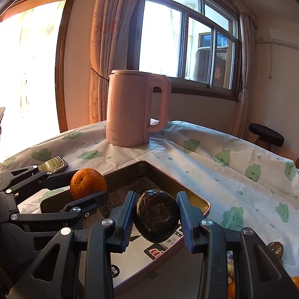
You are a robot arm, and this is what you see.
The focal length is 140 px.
Is it the dark fruit located at x=156, y=215 or pixel x=264, y=237 that's closer to the camera?
The dark fruit located at x=156, y=215.

For this image, determine the depth of pixel x=259, y=168. Measure in inches.
Roughly 10.8 inches.

What's the length of the vector from pixel x=264, y=237 to the dark fruit located at x=156, y=215 in inches?
Roughly 8.4 inches.

quick check: pixel x=243, y=112 or pixel x=60, y=171 closer to cam?
Pixel x=60, y=171.

Which is more close to camera, pixel x=62, y=226 or pixel x=88, y=53?
Pixel x=62, y=226.

Depth reading at pixel x=184, y=86 in inches?
Roughly 52.8 inches.

In the actual world, pixel x=60, y=171 is how far from pixel x=88, y=53 in inches?
Roughly 35.1 inches.

If I drew a straight line from pixel x=184, y=86 to pixel x=259, y=168, how long would it be in inches?
Roughly 50.4 inches.

